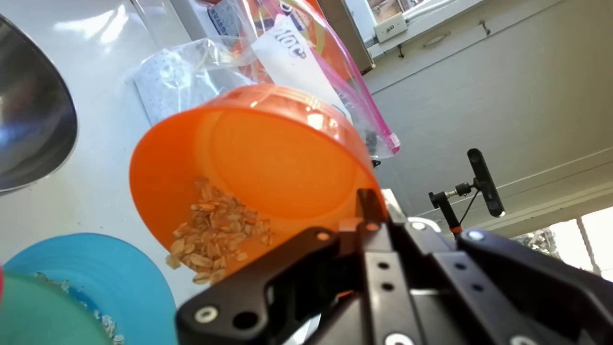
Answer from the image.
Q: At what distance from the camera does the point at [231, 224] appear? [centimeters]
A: 19.6 cm.
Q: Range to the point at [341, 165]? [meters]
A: 0.182 m.
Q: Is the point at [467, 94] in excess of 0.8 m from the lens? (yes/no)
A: Yes.
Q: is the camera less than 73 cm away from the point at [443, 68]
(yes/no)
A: No.
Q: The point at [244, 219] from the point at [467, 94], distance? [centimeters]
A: 133.1 cm.
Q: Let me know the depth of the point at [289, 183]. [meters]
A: 0.195 m.
